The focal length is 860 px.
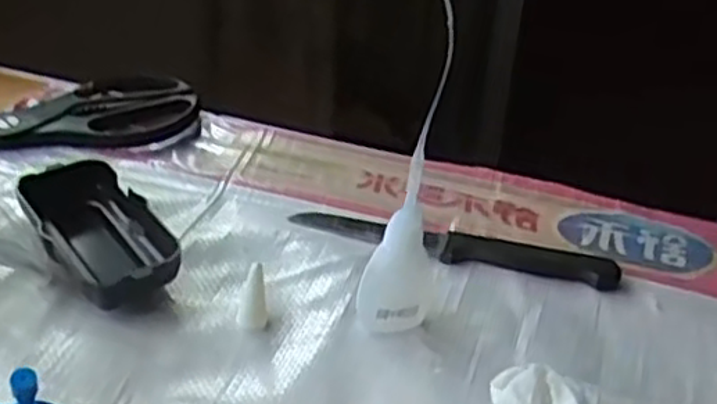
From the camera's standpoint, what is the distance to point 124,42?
1.968 metres

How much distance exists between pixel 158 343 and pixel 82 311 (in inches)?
1.69

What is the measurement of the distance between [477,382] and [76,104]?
0.342 metres

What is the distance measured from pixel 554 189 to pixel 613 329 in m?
0.127

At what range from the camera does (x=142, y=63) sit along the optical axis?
202.7cm

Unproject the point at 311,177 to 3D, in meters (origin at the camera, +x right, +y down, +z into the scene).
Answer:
(-0.029, -0.015, 0.530)

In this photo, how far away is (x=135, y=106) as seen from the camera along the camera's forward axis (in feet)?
1.914

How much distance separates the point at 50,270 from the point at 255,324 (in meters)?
0.109

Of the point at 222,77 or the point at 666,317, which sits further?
the point at 222,77

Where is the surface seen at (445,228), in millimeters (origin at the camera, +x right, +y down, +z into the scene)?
(50, 15, 491)

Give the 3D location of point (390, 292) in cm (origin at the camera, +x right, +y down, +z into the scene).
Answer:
(1.5, 4.2, 40.0)

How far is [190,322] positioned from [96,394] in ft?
0.205

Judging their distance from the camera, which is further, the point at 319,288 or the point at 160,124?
the point at 160,124

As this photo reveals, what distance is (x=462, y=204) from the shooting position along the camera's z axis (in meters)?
0.510

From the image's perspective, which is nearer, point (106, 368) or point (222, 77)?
point (106, 368)

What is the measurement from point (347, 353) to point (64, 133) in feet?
0.836

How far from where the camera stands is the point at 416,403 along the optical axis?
375 millimetres

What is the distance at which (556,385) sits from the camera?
1.147 ft

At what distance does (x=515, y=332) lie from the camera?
42.1 centimetres

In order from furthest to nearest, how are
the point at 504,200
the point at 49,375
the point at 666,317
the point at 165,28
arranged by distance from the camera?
the point at 165,28 → the point at 504,200 → the point at 666,317 → the point at 49,375

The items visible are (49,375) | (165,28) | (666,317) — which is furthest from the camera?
(165,28)

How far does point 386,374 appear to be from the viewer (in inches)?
15.38

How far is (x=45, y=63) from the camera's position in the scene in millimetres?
1950
